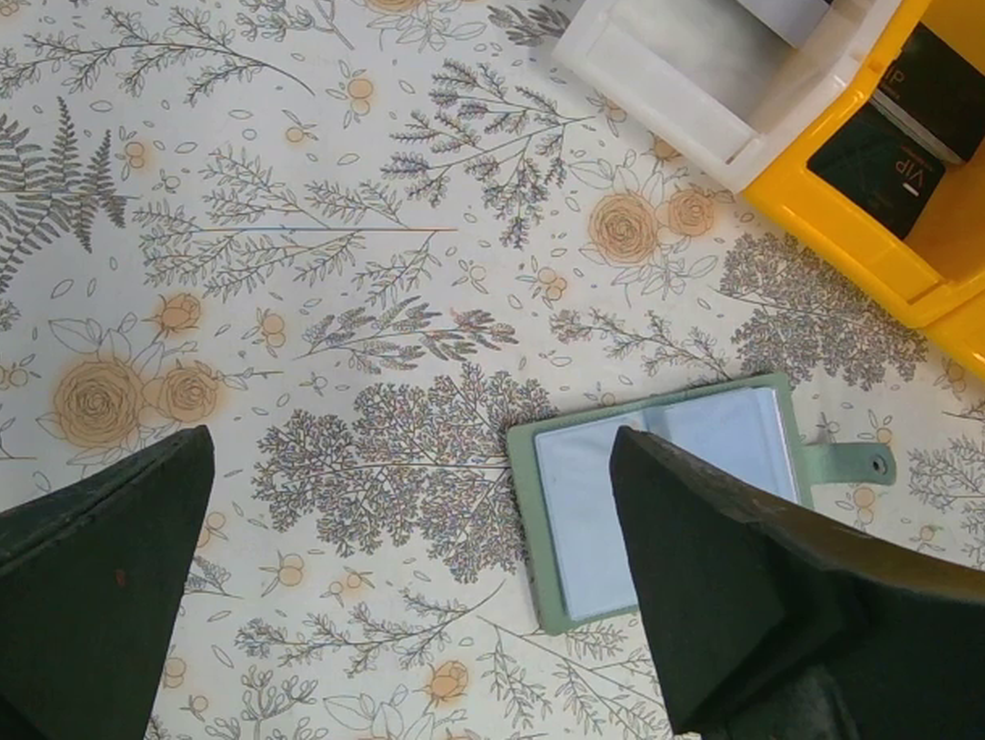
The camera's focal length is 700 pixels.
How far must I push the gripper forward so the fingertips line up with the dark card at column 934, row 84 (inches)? 11.7 inches
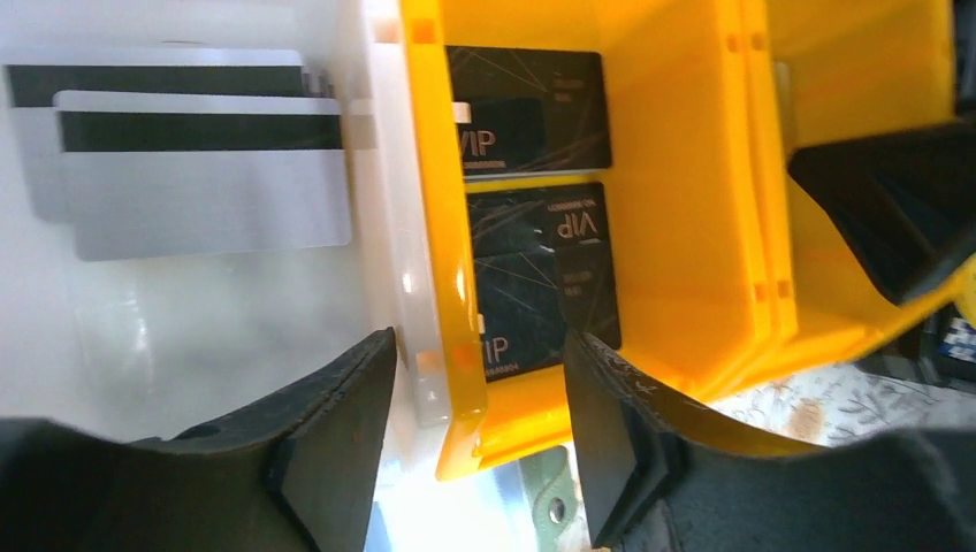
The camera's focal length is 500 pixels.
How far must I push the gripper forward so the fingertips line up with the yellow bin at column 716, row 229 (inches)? 1.9 inches
